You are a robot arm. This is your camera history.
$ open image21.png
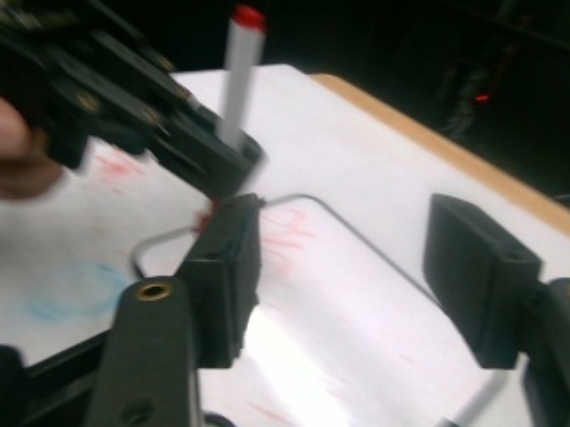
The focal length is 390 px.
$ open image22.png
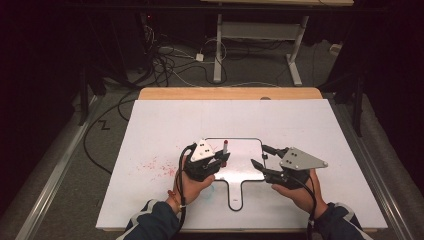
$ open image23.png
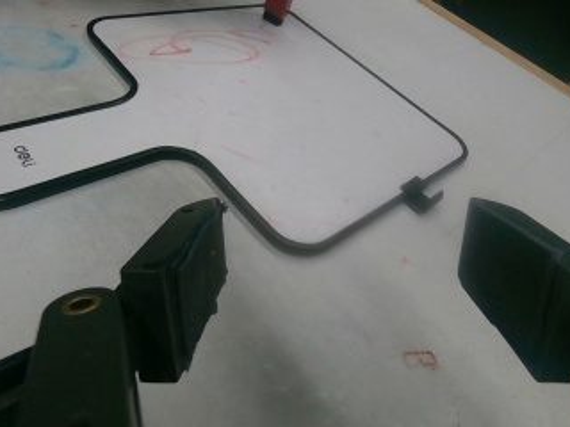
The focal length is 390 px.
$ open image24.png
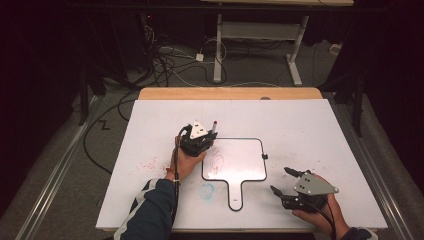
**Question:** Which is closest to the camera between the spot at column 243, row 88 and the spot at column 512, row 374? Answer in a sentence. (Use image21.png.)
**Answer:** Between the spot at column 243, row 88 and the spot at column 512, row 374, the one closer to the camera is the spot at column 243, row 88.

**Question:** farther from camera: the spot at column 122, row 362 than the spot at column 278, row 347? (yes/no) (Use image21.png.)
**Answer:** No

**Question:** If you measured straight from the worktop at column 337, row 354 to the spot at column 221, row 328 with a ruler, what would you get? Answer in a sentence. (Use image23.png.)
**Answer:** The distance of the worktop at column 337, row 354 from the spot at column 221, row 328 is about 4.3 cm.

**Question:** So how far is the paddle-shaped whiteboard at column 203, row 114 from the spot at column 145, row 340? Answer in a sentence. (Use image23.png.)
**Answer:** distance from the paddle-shaped whiteboard at column 203, row 114 to the spot at column 145, row 340 is roughly 15.4 cm

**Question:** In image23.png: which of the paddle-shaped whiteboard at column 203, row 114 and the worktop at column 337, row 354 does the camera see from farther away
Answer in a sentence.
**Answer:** Comparing how far the paddle-shaped whiteboard at column 203, row 114 and the worktop at column 337, row 354 are from the camera, the farther is the paddle-shaped whiteboard.

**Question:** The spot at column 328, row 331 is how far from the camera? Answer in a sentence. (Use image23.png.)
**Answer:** The picture puts the spot at column 328, row 331 at a depth of 14.5 cm.

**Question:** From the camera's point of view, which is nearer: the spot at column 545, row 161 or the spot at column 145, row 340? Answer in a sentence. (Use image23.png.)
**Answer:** Out of the spot at column 545, row 161 and the spot at column 145, row 340, closest to the camera is the spot at column 145, row 340.

